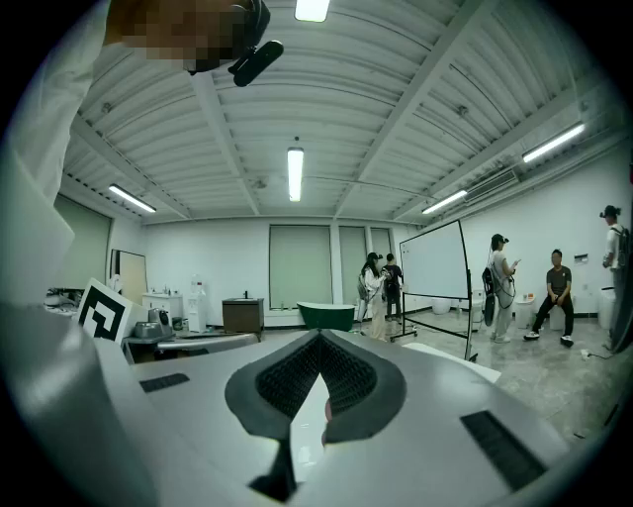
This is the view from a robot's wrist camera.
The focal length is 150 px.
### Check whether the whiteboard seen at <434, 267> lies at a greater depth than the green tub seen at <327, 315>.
nope

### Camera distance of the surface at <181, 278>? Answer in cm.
442.0 cm

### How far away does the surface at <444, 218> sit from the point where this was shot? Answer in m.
4.537 m

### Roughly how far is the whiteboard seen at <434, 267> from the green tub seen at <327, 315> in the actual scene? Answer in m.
2.844 m

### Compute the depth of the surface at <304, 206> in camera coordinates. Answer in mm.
5271 mm

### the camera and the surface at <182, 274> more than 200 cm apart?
yep

